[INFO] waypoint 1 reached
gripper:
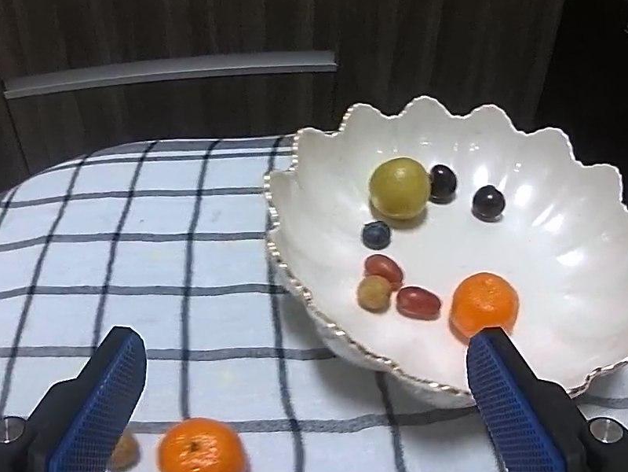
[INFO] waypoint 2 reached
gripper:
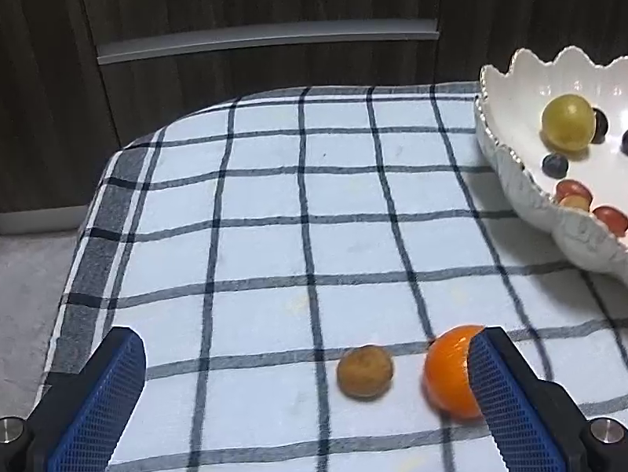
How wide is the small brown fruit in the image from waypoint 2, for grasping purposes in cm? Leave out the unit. 2.8
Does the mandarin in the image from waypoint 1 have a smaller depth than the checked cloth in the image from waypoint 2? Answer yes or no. Yes
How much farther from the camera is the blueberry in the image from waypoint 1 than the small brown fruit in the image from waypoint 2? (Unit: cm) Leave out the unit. 13.4
